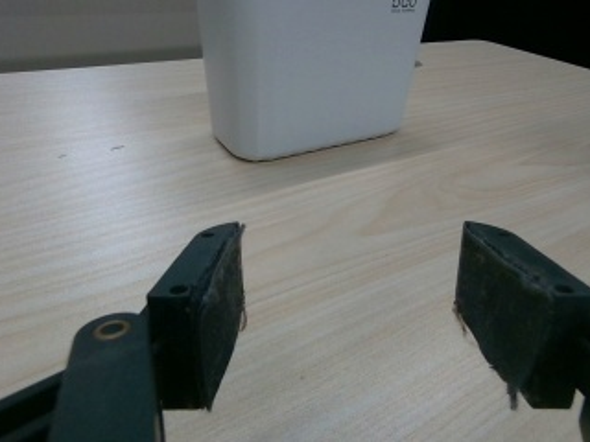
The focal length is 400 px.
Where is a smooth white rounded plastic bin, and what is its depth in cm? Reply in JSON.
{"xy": [308, 59], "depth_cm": 23.4}
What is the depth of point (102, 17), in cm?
130.0
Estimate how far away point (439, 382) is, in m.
0.14
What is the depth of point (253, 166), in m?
0.26
